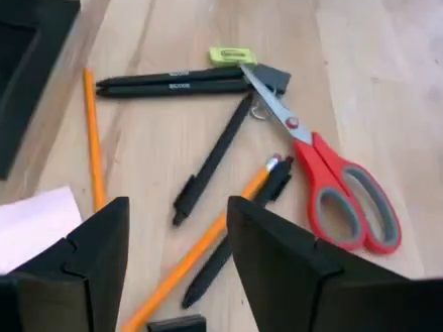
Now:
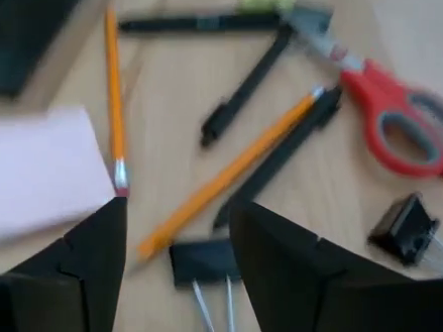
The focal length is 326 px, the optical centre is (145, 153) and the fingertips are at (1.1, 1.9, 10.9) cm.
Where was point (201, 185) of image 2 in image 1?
[172, 264]
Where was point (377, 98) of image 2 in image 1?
[319, 173]
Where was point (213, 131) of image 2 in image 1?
[182, 209]
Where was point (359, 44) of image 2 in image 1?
[312, 112]
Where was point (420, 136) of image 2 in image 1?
[349, 213]
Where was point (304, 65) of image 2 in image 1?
[263, 132]
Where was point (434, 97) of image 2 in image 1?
[363, 172]
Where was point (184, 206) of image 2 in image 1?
[158, 288]
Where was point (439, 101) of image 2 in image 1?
[367, 176]
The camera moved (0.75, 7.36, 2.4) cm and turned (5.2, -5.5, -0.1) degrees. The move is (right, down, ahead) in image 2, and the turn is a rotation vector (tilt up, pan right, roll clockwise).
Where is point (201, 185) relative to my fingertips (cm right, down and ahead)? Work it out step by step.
Same point in image 1: (172, 264)
Lens distortion: small
Without the rotation = (172, 264) rotated by (-5.2, 5.5, 0.1) degrees = (205, 300)
Parallax in y = 300 − 185 = 115 px
Pixels from centre = 300 − 153 = 147 px
Depth = (focal length × move down − pixels from centre × move ahead) ÷ parallax = (326 × 7.36 − 147 × 2.4) ÷ 115 = (2399.36 − 352.8) ÷ 115 = 2046.56 ÷ 115 = 17.8 cm
Right of the camera = (x − centre x) × depth ÷ focal length = (201 − 145) × 17.8 ÷ 326 = 3.1 cm
Down from the camera = (y − centre y) × depth ÷ focal length = (185 − 153) × 17.8 ÷ 326 = 1.7 cm
From the fingertips = (right, down, depth) − fingertips = (3.1, 1.7, 17.8) − (1.1, 1.9, 10.9) = (2.0, -0.2, 6.9) cm
Would closing now pinch that exact spot? no
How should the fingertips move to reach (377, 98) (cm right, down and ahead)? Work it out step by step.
Same point in image 1: (319, 173)
Lens distortion: small
Without the rotation = (319, 173) rotated by (-5.2, 5.5, 0.1) degrees = (364, 205)
Parallax in y = 205 − 98 = 107 px
Pixels from centre = 205 − 153 = 52 px
Depth = (focal length × move down − pixels from centre × move ahead) ÷ parallax = (326 × 7.36 − 52 × 2.4) ÷ 107 = (2399.36 − 124.8) ÷ 107 = 2274.56 ÷ 107 = 21.3 cm
Right of the camera ≈ 15.4 cm
Down from the camera ≈ -3.7 cm
From the fingertips = (right, down, depth) − fingertips = (15.4, -3.7, 21.3) − (1.1, 1.9, 10.9) = (14.3, -5.6, 10.4) cm
Would closing now pinch that exact spot? no
